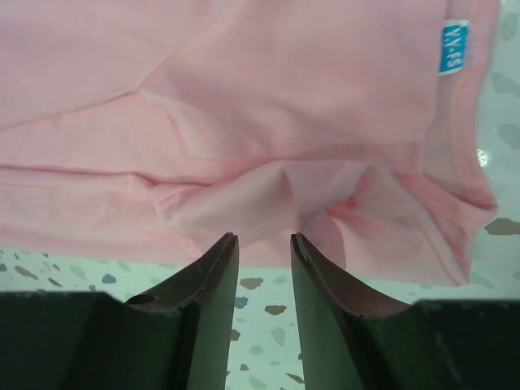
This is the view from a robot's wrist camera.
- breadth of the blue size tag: 1.1 cm
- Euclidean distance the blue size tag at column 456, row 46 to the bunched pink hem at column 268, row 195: 12.4 cm
